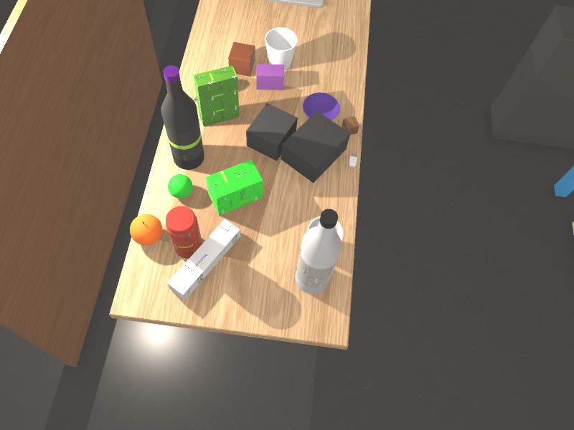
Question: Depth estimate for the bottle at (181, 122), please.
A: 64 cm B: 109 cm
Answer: B

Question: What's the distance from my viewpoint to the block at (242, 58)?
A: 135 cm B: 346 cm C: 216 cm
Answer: A

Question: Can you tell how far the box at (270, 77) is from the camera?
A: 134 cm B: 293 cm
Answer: A

